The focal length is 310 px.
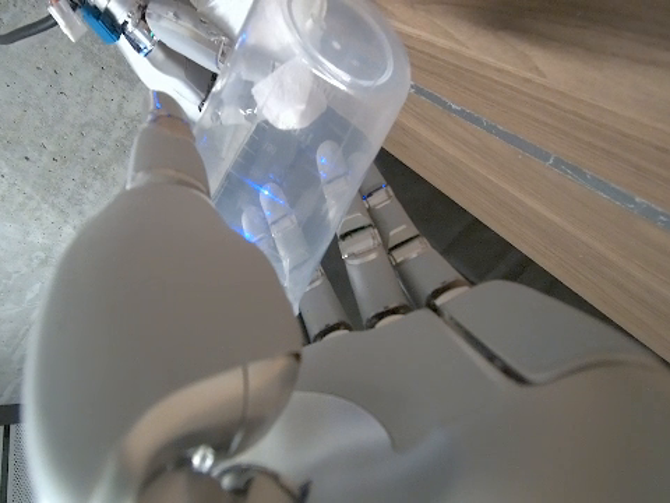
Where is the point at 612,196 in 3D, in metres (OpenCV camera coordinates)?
(0.191, -0.035, 0.252)

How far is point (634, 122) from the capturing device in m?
0.192

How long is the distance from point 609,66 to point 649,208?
0.350ft

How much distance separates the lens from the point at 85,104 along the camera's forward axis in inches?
26.93

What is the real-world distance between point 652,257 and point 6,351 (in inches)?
59.67

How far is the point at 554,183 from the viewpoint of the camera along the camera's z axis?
0.295 m

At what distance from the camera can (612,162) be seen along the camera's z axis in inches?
8.91

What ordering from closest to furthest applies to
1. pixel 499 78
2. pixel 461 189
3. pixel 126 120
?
pixel 499 78
pixel 461 189
pixel 126 120

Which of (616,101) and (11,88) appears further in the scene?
(11,88)

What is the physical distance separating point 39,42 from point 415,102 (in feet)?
2.563

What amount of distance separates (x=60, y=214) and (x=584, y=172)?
1090 mm

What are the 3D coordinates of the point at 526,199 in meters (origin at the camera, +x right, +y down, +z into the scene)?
(0.193, -0.049, 0.356)

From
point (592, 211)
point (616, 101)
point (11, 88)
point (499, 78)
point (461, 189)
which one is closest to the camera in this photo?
point (616, 101)

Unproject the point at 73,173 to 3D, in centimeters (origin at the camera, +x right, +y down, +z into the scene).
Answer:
(-70.5, -19.2, 74.5)

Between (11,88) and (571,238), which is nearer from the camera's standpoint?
(571,238)

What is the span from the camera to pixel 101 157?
30.11 inches

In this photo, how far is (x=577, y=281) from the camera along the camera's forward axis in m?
0.427

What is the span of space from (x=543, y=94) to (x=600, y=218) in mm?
121

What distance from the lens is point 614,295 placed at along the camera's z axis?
0.374m

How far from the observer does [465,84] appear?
0.278 m

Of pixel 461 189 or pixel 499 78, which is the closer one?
pixel 499 78

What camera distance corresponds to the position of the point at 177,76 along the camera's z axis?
0.251 metres

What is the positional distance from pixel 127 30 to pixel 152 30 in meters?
0.020
